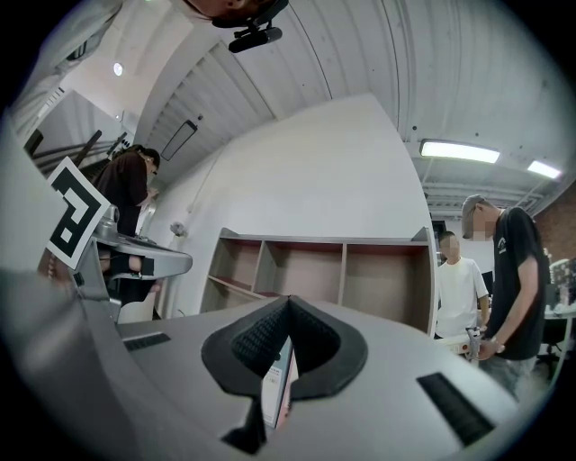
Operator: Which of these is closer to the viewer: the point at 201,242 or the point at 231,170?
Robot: The point at 201,242.
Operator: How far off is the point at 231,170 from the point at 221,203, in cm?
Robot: 41.9 centimetres.
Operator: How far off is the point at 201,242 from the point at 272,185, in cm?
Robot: 75.2 centimetres.
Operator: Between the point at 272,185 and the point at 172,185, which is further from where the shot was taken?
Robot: The point at 172,185.
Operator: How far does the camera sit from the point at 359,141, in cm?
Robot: 71.2 centimetres.
